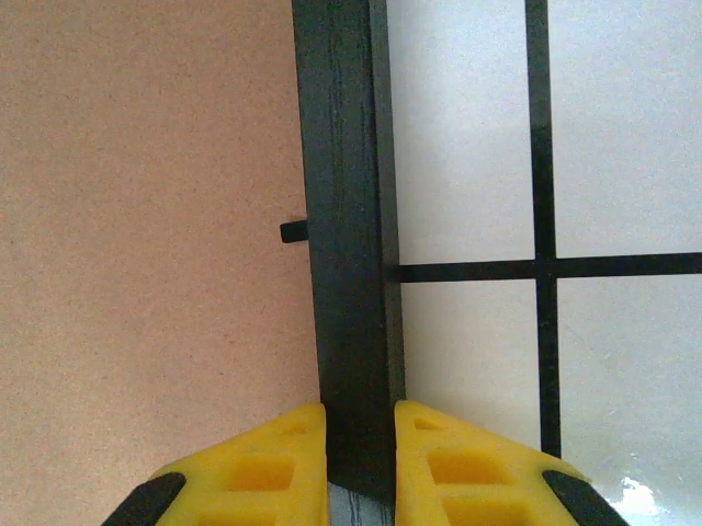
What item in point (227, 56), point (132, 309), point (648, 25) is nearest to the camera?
point (648, 25)

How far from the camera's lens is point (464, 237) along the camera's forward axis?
9.0cm

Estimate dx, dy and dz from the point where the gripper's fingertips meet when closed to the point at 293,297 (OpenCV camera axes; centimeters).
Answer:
(-1.6, -2.7, 1.0)

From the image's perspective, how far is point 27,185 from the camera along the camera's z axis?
5.03 inches

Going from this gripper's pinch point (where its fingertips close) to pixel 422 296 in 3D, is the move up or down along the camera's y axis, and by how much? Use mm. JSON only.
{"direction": "up", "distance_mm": 28}

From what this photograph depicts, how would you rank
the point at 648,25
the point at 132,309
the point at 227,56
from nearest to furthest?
the point at 648,25
the point at 227,56
the point at 132,309

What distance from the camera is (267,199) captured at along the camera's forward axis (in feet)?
0.332

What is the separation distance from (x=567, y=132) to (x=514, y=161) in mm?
11

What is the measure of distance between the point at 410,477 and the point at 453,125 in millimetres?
65

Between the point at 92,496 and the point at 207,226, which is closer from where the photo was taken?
the point at 207,226

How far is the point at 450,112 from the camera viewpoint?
0.287ft

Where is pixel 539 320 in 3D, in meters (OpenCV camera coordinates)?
(0.038, 0.011, 0.087)

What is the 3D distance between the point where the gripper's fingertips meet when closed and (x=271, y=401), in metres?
0.028

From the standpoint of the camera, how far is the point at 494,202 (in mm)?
87

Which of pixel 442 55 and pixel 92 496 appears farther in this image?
pixel 92 496

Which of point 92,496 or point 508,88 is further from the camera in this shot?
point 92,496

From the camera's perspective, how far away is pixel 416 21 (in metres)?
0.087

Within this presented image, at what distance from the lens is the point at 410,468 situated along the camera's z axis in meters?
0.064

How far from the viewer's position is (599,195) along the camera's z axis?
0.081 meters

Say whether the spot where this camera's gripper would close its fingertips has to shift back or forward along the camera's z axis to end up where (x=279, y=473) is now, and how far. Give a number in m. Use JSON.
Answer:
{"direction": "back", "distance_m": 0.022}

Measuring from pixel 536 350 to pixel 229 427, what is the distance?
0.080 meters

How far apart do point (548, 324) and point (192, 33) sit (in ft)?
0.342

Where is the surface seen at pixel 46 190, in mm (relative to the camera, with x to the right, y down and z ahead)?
(-89, -23, 126)

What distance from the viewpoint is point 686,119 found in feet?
0.246

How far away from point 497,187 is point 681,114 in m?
0.033

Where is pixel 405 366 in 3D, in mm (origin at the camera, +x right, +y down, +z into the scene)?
(12, 22, 98)

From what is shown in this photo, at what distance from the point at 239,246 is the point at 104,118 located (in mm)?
53
